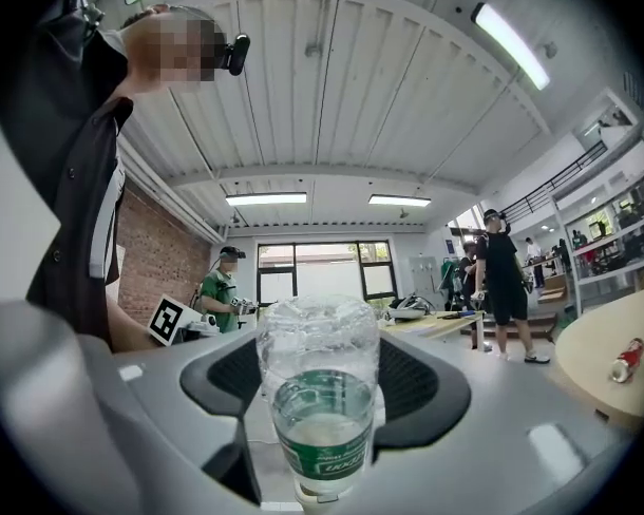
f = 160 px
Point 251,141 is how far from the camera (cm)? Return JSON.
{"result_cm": 152.5}
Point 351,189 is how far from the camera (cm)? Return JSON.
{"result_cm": 257.1}
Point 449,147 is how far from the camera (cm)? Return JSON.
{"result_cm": 158.6}
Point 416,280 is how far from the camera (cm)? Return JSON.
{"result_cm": 327.7}
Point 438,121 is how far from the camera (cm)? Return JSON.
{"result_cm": 125.6}
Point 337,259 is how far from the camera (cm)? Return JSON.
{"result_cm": 405.5}
